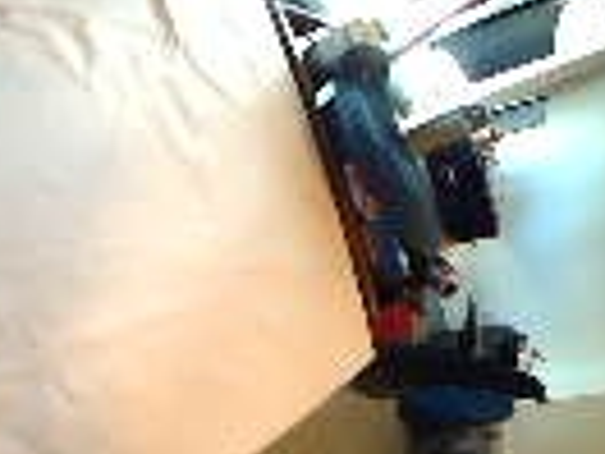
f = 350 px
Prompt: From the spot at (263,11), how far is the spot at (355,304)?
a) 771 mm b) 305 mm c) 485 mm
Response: c) 485 mm

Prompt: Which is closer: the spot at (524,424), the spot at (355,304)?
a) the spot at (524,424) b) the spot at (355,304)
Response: b) the spot at (355,304)

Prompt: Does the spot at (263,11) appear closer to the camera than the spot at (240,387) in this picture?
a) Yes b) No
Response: b) No

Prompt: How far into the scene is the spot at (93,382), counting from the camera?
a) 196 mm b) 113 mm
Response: a) 196 mm

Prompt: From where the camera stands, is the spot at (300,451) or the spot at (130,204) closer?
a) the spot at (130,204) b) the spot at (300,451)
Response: a) the spot at (130,204)

